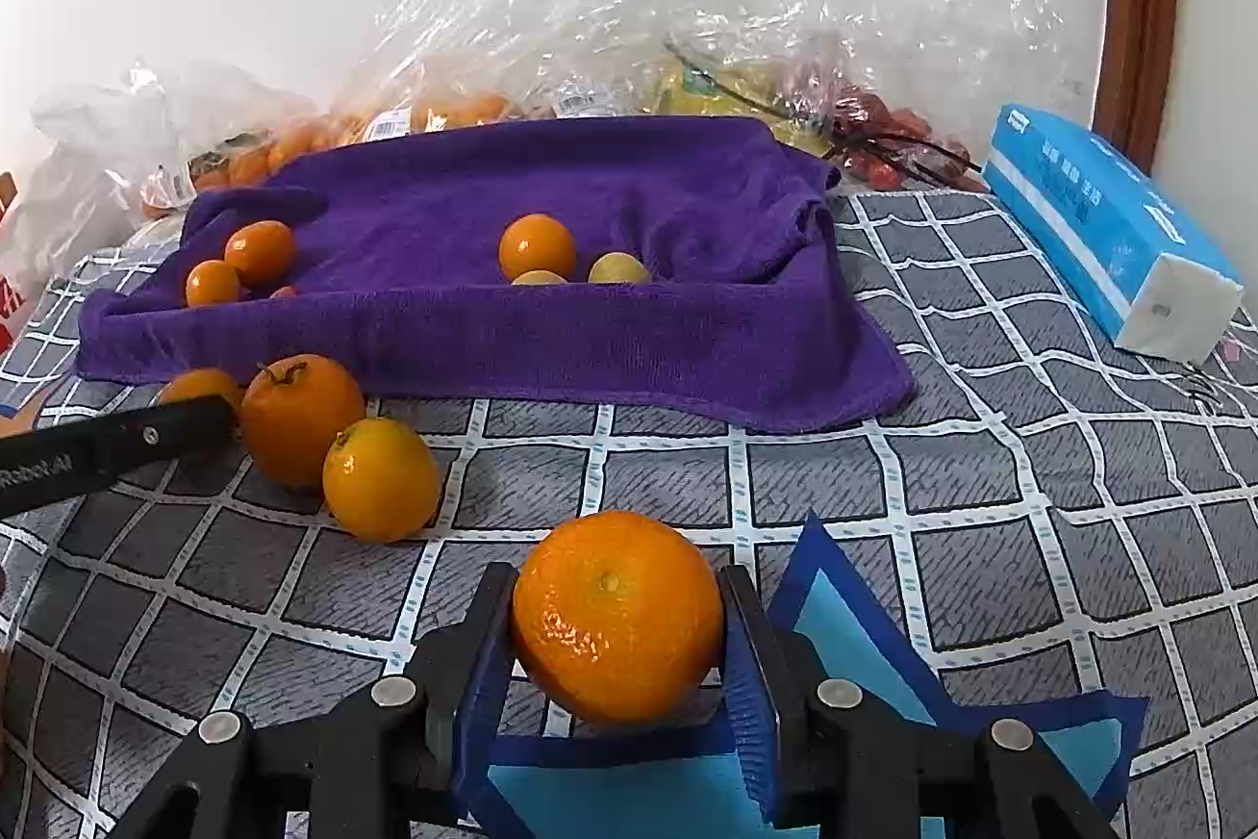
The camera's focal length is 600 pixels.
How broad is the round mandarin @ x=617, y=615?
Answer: Around 3.9 centimetres.
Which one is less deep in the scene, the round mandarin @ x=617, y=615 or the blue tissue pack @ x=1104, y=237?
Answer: The round mandarin.
